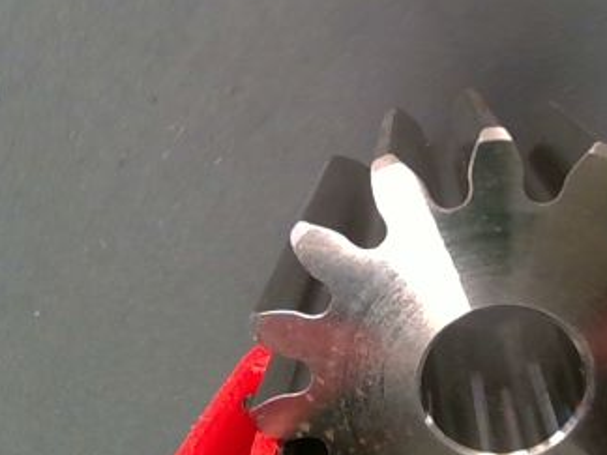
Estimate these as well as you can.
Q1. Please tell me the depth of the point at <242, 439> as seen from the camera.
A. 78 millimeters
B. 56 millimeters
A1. A

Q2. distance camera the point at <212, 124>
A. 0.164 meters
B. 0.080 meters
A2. A

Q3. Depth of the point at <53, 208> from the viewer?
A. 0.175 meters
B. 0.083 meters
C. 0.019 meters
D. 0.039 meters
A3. A

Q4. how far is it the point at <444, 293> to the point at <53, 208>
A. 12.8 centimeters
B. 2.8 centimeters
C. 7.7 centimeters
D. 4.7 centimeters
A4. A

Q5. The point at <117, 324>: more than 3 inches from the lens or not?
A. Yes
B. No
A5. A

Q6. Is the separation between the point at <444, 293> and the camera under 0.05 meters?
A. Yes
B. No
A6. B

